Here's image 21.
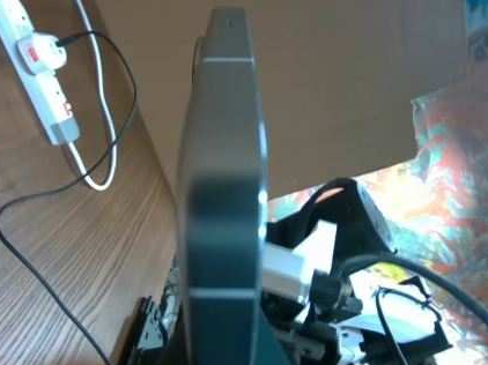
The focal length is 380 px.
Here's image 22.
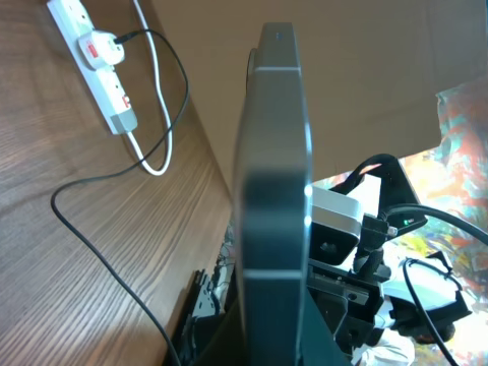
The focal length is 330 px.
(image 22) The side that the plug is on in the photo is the left.
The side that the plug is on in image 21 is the left.
